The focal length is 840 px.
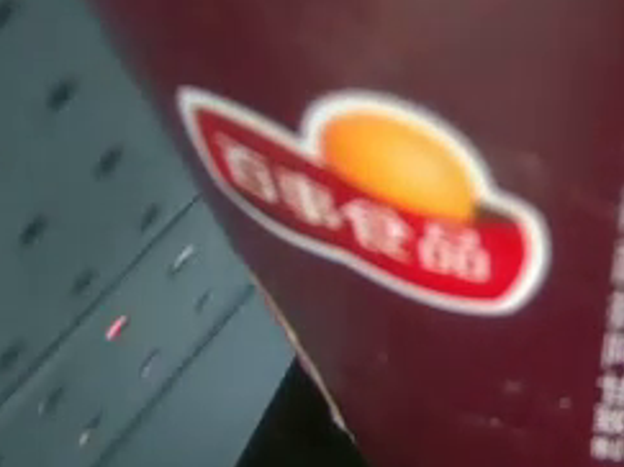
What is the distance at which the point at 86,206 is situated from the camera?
22.4cm

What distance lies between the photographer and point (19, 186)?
0.206 metres

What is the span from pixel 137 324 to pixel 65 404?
28 millimetres

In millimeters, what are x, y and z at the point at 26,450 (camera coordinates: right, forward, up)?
(-74, 249, -59)

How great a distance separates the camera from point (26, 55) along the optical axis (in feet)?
0.625

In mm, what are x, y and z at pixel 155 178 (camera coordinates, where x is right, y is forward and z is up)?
(-39, 238, 15)

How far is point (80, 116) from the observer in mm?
209

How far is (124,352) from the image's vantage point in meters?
0.263

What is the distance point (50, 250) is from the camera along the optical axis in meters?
0.221

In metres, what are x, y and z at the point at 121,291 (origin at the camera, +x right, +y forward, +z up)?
(-0.050, 0.249, -0.016)

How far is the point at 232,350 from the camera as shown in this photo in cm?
29.5

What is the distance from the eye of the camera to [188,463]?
28.1 centimetres

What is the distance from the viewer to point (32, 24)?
0.616 ft
